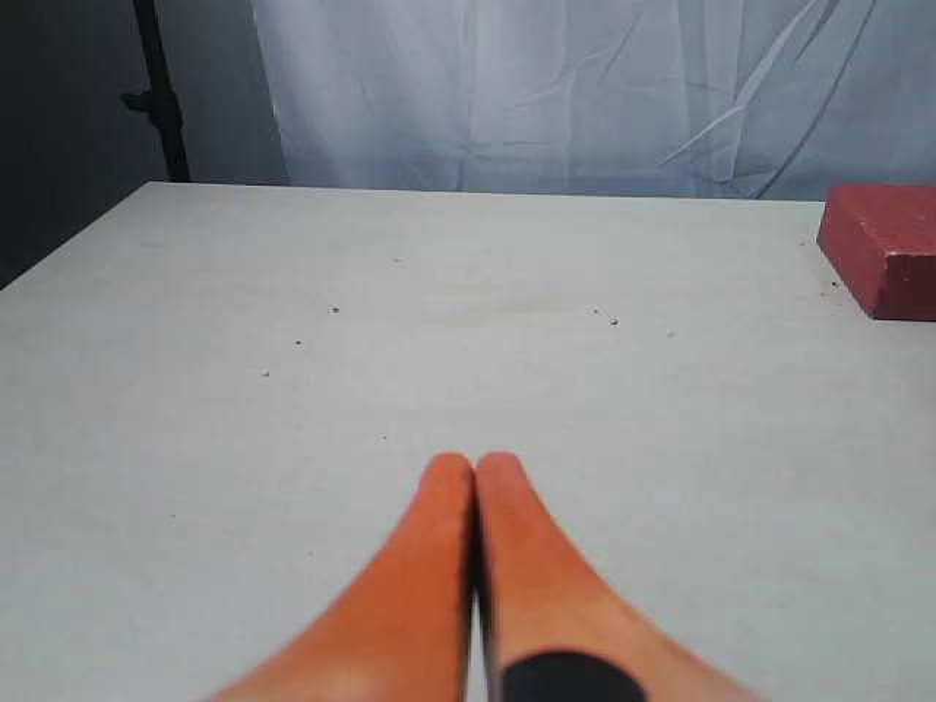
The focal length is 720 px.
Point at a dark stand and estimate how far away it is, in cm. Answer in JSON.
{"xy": [158, 89], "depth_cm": 70.6}
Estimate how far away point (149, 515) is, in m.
0.36
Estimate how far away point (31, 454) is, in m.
0.39
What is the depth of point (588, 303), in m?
0.52
